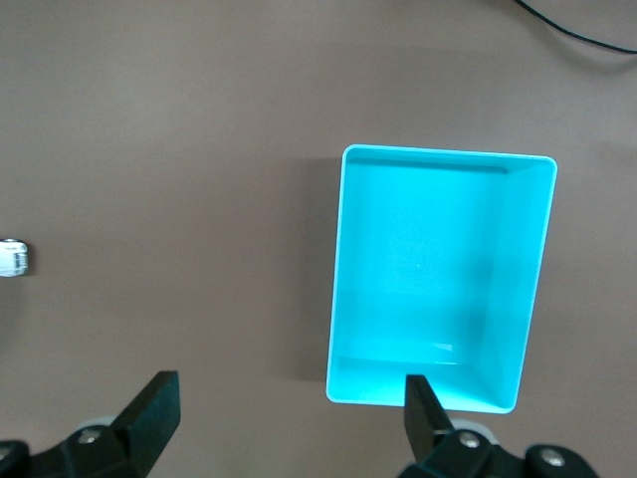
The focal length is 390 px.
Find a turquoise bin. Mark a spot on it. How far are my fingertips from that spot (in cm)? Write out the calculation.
Where the fingertips would meet: pixel (295, 380), depth ≈ 16.4 cm
Turquoise bin: pixel (441, 236), depth ≈ 54.7 cm
Ahead = object depth − fingertip depth = 54.7 − 16.4 = 38.3 cm
Right of the fingertips ≈ 18.2 cm
Down from the fingertips ≈ -6.6 cm
Total distance = √(ahead² + right² + down²) = √(38.3² + 18.2² + (-6.6)²) = 42.9 cm
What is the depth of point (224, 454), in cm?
62.3
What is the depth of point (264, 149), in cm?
53.1
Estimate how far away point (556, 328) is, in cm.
56.7
